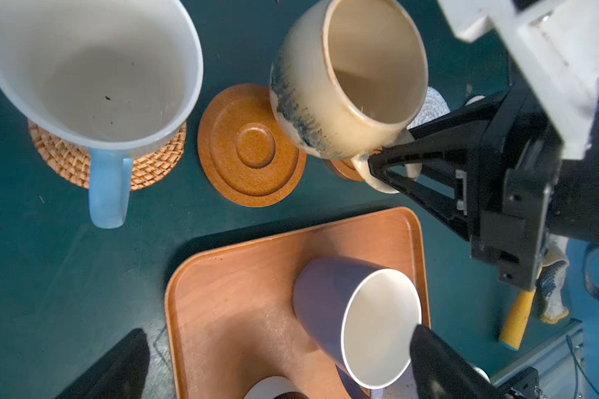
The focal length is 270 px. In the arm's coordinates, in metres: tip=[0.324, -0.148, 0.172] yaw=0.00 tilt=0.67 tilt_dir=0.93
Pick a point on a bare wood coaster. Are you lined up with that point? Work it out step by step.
Bare wood coaster: at (250, 145)
Going straight down, the gripper lands at: (203, 239)
Error right in the image ≈ 0.041 m
Error up in the image ≈ 0.080 m
Image right, in the arm's axes = (cos(yaw), sin(yaw)) = (cos(0.00), sin(0.00)) = (1.000, 0.000)
Image up, in the arm's axes = (-sin(yaw), cos(yaw)) = (0.000, 1.000)
Move = error right × image right + error up × image up = 0.041 × (1.000, 0.000) + 0.080 × (0.000, 1.000) = (0.041, 0.080) m
Target = tip + move = (0.324, -0.148) + (0.041, 0.080) = (0.365, -0.068) m
Distance to move = √(0.041² + 0.080²) = 0.090 m
Lined up (within 0.02 m)? 0.090 ≥ 0.02, so no
